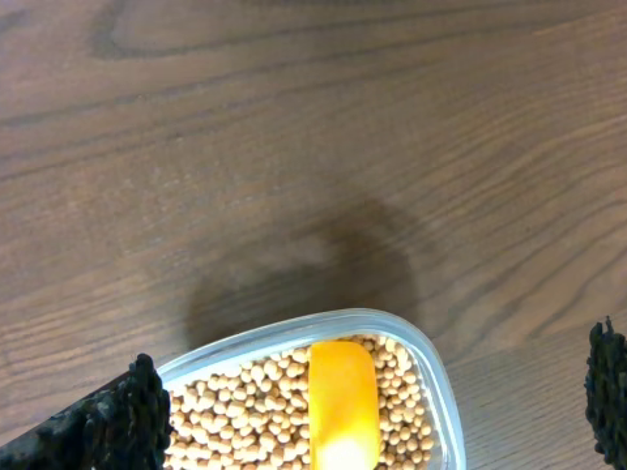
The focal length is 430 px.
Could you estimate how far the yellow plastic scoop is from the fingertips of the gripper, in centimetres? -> about 10.2 cm
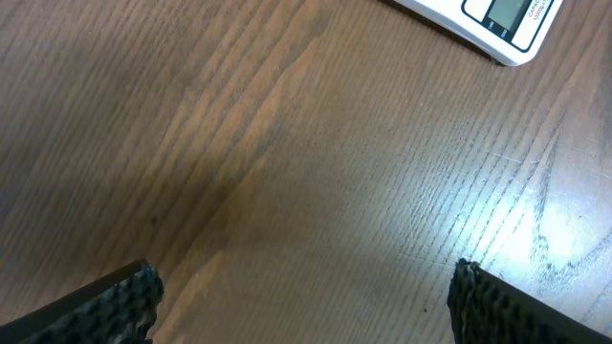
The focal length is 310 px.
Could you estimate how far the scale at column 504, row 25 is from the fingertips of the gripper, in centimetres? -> about 21.1 cm
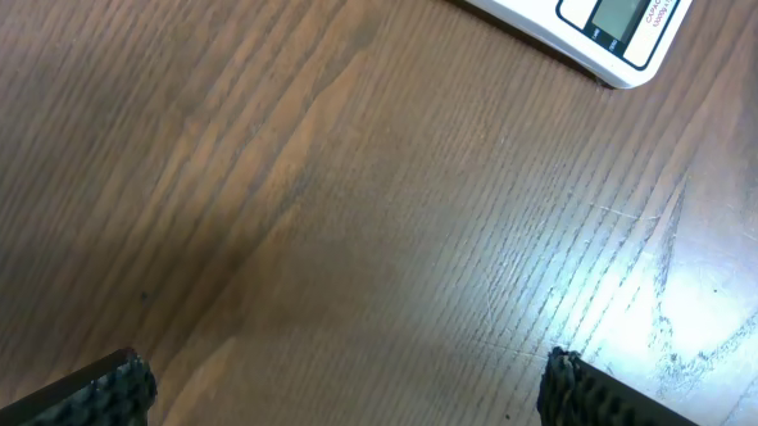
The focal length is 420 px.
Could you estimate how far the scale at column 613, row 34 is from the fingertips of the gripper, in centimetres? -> about 21.1 cm
